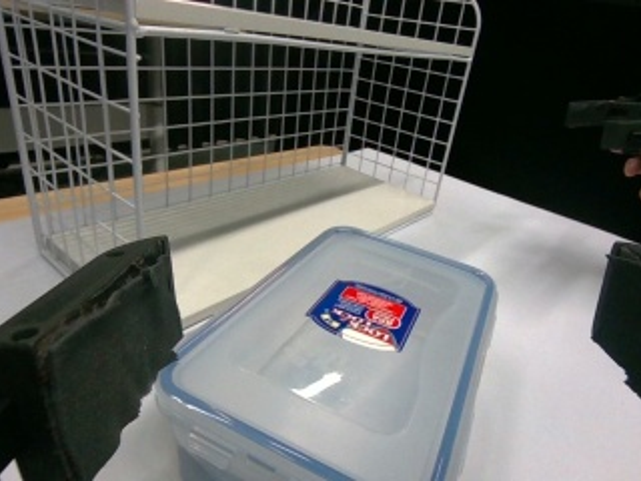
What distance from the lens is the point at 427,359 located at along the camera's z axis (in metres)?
0.206

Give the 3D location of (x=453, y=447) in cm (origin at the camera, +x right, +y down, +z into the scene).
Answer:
(5.1, 8.0, 16.4)

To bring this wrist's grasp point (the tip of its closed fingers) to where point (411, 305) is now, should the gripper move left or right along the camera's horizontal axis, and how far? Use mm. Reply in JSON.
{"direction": "right", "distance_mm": 36}

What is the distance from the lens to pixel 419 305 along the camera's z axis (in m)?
0.245

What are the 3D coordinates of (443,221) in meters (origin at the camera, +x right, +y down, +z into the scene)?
(0.154, -0.024, 0.535)

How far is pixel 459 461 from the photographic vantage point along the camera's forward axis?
0.168 meters

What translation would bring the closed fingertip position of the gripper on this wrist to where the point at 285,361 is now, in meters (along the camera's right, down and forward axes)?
(-0.031, 0.046, 0.081)

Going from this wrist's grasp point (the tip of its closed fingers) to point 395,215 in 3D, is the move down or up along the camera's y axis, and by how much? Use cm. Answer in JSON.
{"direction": "up", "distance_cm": 3.7}

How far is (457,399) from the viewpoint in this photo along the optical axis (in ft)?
0.607

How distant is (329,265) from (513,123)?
63.7 cm

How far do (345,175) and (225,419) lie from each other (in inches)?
18.56

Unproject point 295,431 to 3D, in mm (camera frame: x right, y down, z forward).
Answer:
(-9, 71, 162)

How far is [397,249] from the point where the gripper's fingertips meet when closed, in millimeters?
196

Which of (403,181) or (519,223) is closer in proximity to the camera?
(519,223)

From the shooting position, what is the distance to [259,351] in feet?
0.647

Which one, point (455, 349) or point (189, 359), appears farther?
point (455, 349)

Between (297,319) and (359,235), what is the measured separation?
11.3 cm

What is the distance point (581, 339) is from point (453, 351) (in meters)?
0.202

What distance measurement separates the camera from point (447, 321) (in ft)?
0.773

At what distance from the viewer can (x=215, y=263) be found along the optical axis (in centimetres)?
35.9

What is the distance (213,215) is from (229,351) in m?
0.258

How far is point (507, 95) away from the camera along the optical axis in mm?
758

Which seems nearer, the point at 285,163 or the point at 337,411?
the point at 337,411

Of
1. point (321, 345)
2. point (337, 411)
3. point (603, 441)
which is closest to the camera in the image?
point (337, 411)

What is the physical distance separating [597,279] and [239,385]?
42.6cm

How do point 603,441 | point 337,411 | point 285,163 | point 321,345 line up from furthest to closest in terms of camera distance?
point 285,163
point 603,441
point 321,345
point 337,411

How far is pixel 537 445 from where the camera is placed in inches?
9.74
